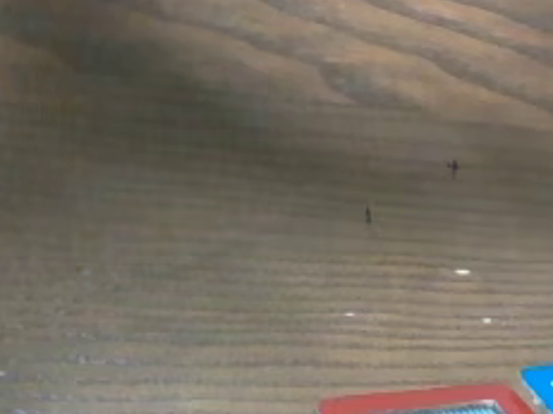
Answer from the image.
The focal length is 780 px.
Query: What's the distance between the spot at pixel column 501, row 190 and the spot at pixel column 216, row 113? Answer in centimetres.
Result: My estimate is 10.4 centimetres.
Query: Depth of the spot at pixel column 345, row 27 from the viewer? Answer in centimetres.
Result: Approximately 25.3 centimetres.
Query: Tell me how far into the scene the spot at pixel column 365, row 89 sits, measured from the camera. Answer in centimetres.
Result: Roughly 25.2 centimetres from the viewpoint.
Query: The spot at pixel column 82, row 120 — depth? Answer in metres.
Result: Estimated at 0.214 metres.
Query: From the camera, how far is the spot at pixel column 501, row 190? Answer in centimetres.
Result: The spot at pixel column 501, row 190 sits about 26.7 centimetres away.
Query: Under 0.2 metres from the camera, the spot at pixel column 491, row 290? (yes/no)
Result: No.
